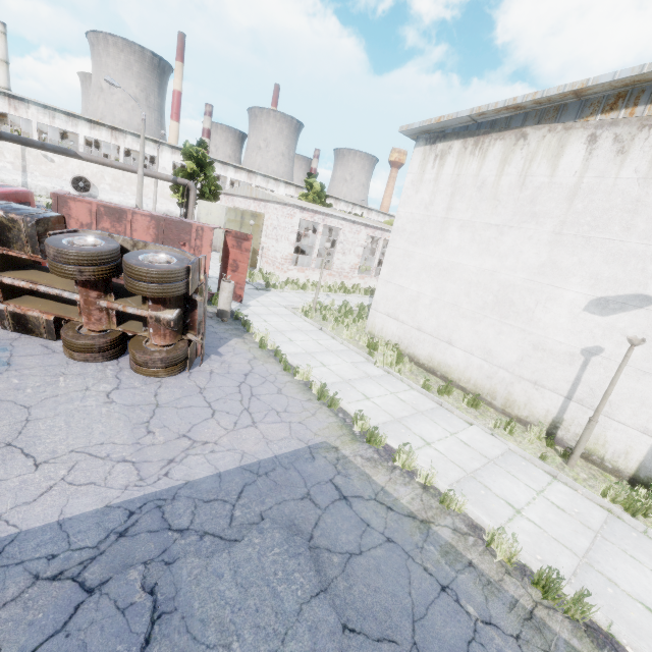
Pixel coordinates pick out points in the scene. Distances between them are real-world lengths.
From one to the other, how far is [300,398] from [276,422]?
4.00ft

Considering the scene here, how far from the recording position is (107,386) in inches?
267

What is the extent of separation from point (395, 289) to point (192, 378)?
826 cm

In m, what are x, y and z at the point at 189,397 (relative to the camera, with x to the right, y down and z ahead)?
(-2.94, 1.55, 7.05)

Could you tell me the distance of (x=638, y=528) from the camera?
6180 millimetres

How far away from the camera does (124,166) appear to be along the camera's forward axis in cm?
2636

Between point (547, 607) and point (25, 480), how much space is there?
7.21 metres

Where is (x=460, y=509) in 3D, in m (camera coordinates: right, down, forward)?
(2.31, 3.15, 5.59)

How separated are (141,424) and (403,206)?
11.2 metres

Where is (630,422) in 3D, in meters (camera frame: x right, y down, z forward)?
(7.09, 2.25, 7.61)

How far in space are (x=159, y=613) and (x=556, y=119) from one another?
12685mm

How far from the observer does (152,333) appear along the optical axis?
7.54 meters

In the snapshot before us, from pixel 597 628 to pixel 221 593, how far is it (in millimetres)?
4817

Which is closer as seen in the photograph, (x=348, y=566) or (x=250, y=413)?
(x=348, y=566)

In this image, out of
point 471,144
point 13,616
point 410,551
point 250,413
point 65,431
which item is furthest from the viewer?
point 471,144

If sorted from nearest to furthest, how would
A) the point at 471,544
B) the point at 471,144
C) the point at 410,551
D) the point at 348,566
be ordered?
the point at 348,566 → the point at 410,551 → the point at 471,544 → the point at 471,144

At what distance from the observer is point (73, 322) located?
778 cm

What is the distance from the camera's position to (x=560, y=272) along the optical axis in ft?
28.3

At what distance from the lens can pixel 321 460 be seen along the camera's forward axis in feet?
19.9

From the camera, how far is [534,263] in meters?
9.10

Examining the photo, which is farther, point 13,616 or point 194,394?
point 194,394

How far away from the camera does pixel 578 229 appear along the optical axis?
27.3ft

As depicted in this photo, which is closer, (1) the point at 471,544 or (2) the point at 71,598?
(2) the point at 71,598
